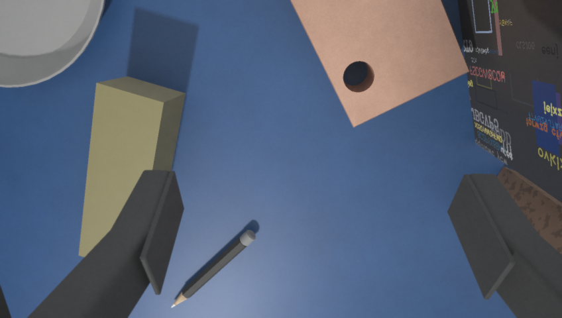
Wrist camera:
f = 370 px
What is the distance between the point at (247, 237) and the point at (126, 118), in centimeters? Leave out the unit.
11.1
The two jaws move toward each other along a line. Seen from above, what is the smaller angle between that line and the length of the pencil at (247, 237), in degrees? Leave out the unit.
47
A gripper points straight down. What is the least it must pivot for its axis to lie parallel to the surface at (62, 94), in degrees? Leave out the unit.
90
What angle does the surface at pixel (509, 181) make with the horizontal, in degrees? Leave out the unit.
90
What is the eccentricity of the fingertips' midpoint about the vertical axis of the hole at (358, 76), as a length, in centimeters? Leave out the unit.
3.2
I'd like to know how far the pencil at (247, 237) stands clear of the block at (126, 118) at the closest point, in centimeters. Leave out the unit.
3.8
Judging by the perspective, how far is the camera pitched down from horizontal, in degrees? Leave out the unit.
71
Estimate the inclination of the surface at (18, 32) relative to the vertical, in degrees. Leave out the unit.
90
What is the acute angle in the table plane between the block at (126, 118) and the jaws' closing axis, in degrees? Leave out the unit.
75
